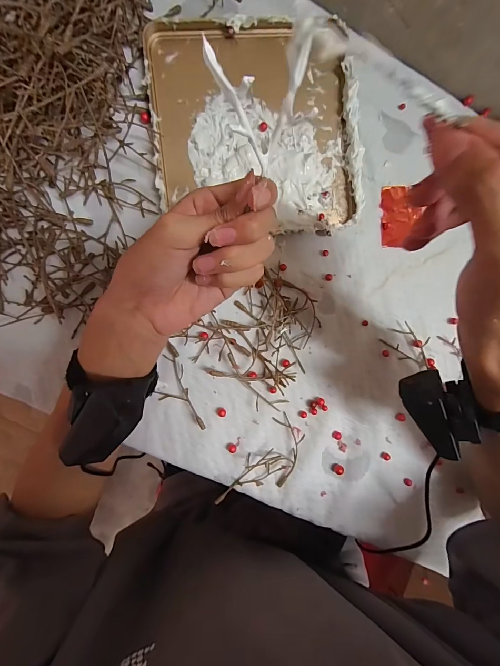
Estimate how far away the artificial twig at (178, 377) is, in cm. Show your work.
Opposite edges: (169, 342), (201, 430)
Real span: about 9.0 cm
Span in pixels = sqrt((201 - 169)^2 + (430 - 342)^2) = 94 px
Focal length: about 310 px
Distance from the camera = focal length * real span / span in pixels = 310 * 9.0 / 94 = 29.7 cm
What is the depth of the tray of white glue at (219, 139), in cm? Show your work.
Opposite edges: (151, 125), (358, 125)
Real span: about 19.3 cm
Span in pixels = 358 - 151 = 207 px
Distance from the camera = focal length * real span / span in pixels = 310 * 19.3 / 207 = 28.9 cm
